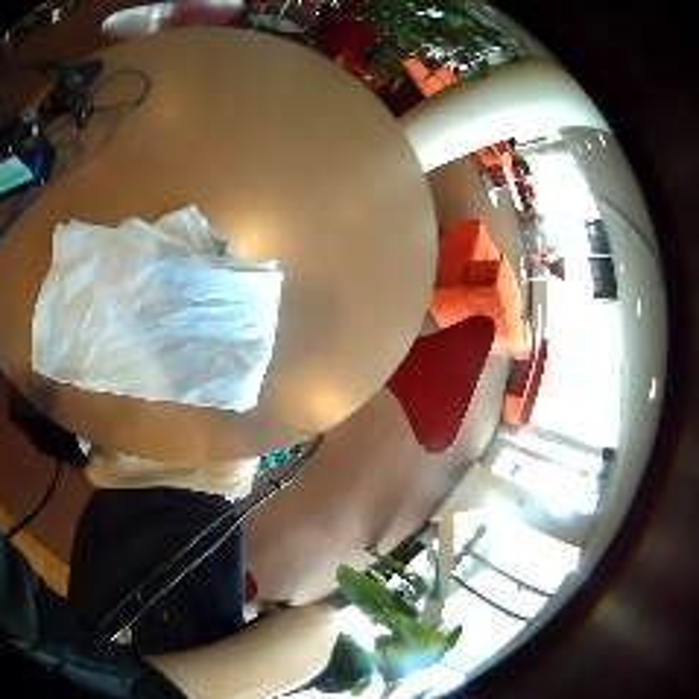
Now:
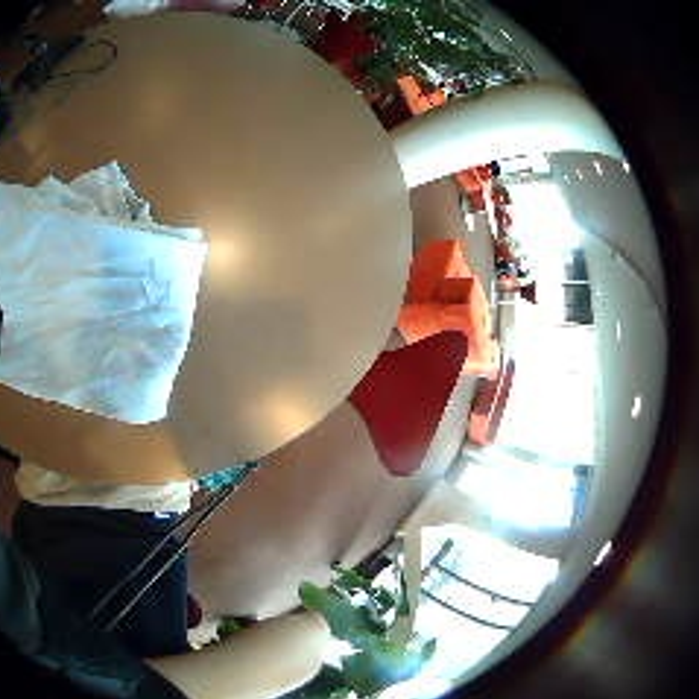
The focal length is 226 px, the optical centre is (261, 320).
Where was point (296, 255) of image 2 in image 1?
[342, 268]
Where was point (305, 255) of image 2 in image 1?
[349, 266]
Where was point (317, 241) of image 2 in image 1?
[357, 253]
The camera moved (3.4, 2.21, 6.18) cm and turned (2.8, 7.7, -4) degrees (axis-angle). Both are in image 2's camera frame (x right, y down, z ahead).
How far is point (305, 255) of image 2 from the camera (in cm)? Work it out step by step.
Match in image 1: (349, 266)
Lens distortion: small
Corrected for the turn = (349, 266) rotated by (-2.8, -7.7, 4) degrees = (318, 284)
Shift in y = 284 - 255 = 29 px
Pixels from centre = 284 - 320 = -36 px
Depth = (focal length · move down - pixels from centre · move ahead) / shift = (226 · 2.21 - (-36) · 6.18) / 29 = (499.46 - (-222.48)) / 29 = 721.94 / 29 = 24.9 cm
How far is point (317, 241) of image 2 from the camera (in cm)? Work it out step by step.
Match in image 1: (357, 253)
Lens distortion: small
Corrected for the turn = (357, 253) rotated by (-2.8, -7.7, 4) degrees = (326, 273)
Shift in y = 273 - 241 = 32 px
Pixels from centre = 273 - 320 = -47 px
Depth = (focal length · move down - pixels from centre · move ahead) / shift = (226 · 2.21 - (-47) · 6.18) / 32 = (499.46 - (-290.46)) / 32 = 789.92 / 32 = 24.7 cm
